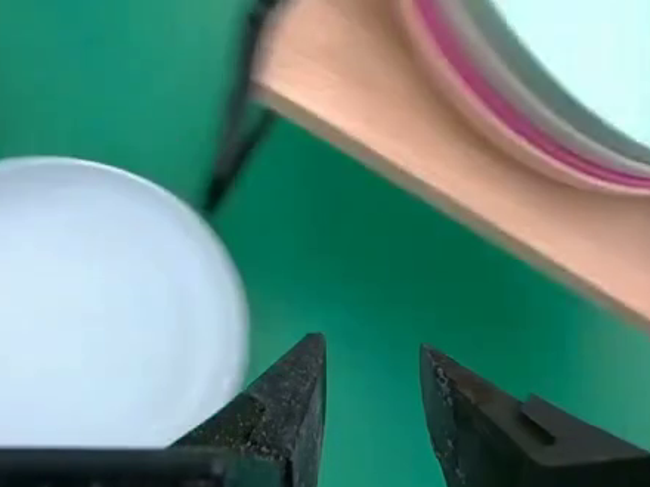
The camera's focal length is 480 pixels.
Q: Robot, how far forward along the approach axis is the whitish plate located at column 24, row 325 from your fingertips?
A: 0.138 m.
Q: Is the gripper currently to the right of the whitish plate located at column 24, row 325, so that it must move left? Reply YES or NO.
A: YES.
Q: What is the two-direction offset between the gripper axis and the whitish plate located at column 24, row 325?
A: Left: 0.173 m, down: 0.065 m.
